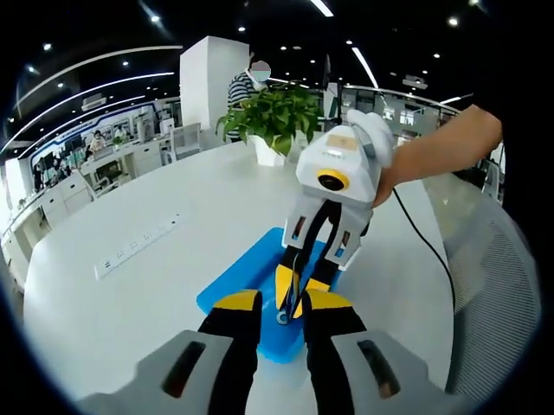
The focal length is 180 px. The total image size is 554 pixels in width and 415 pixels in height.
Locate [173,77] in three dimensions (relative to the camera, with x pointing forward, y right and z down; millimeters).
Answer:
(3425, -2948, -3617)

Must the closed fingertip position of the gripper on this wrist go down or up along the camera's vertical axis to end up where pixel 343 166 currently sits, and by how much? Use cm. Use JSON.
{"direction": "up", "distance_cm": 8.9}

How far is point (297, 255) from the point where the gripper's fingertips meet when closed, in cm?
6.3

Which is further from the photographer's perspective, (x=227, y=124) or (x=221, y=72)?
(x=221, y=72)

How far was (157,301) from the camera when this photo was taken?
20.4 cm

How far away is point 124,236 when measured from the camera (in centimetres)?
32.6

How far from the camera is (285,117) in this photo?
0.503 meters

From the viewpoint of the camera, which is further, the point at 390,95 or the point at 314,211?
the point at 390,95

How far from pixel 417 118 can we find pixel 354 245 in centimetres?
643.5

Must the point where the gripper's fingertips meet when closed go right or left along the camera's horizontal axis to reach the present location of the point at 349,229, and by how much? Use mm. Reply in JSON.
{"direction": "right", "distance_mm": 63}

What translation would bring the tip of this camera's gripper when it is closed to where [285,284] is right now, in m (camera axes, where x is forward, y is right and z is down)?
(0.053, 0.001, 0.017)

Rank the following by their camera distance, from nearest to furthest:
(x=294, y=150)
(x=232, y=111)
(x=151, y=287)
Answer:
(x=151, y=287) < (x=232, y=111) < (x=294, y=150)

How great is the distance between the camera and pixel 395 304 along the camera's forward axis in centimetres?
19.7

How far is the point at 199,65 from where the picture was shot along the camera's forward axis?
2.190 m

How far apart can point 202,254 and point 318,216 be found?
0.730 ft

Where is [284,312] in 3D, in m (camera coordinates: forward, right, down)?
(0.164, 0.004, 0.106)

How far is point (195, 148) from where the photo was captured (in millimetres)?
2219

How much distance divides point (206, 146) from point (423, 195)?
115.26 inches

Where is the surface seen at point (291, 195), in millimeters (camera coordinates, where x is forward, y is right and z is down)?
(487, 30, -33)

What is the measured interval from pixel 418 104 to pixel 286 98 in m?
6.130

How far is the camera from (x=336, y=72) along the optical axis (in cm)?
395.3

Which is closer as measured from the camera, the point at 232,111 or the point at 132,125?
the point at 232,111

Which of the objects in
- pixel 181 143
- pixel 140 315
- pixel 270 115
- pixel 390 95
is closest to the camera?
pixel 140 315

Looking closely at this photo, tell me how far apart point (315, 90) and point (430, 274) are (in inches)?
223.88

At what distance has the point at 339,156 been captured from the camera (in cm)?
12.5

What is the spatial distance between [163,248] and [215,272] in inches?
5.43

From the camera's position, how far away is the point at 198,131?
2194 millimetres
